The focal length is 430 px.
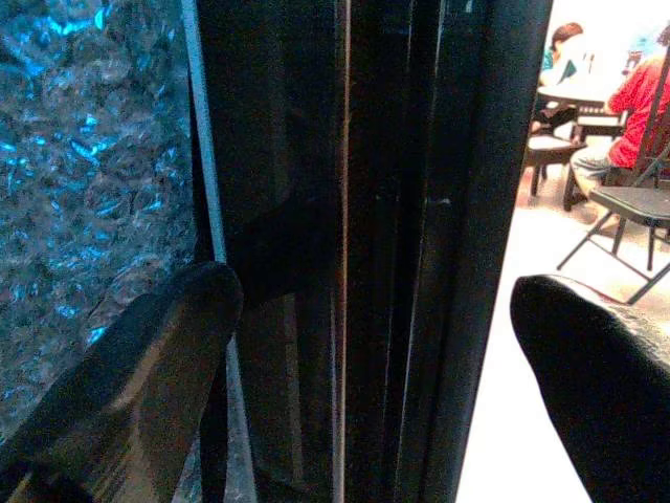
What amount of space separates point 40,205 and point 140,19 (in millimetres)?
42

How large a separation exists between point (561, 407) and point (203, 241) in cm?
8.6

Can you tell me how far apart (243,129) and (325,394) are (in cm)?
8.2

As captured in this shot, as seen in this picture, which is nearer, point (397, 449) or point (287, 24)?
point (287, 24)

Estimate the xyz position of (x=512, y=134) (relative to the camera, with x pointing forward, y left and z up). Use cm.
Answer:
(9.7, -4.2, 2.7)

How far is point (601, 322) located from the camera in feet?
0.239

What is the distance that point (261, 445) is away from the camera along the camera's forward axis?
5.42 inches

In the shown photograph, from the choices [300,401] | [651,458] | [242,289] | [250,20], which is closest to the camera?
[651,458]

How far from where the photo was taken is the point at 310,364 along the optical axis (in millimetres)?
123

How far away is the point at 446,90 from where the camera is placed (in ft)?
0.306

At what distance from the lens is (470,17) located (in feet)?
0.285

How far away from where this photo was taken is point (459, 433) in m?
0.148

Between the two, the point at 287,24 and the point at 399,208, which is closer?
the point at 287,24

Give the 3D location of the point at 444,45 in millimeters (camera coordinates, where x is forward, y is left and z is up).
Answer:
(89, -24, 44)

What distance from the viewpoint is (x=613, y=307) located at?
7.6cm

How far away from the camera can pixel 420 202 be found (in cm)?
10.7

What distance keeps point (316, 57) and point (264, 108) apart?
0.015 metres

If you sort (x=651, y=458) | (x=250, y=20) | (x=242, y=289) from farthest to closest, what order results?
1. (x=242, y=289)
2. (x=250, y=20)
3. (x=651, y=458)

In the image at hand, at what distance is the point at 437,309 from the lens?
122mm

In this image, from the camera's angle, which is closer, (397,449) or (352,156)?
(352,156)

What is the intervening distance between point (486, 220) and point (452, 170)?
0.017 metres

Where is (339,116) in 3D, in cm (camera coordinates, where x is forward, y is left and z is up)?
(9.0, -0.1, 2.9)
